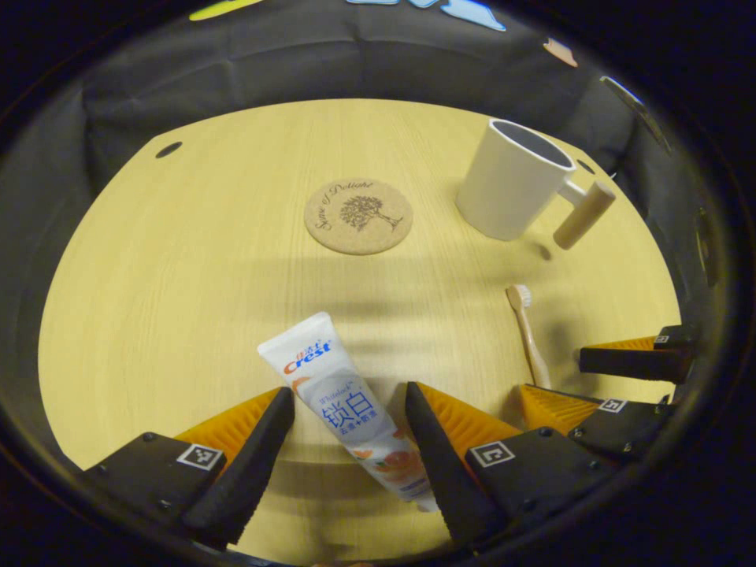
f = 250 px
Input: If the white cup rolls and bumps the white toothpaste tube, does the white toothpaste tube get pushed left or right as the camera sees it?
Output: left
Input: From the camera's view, does putting your hand on the left side of the white toothpaste tube and pushing move the white toothpaste tube toward the white cup?
Output: yes
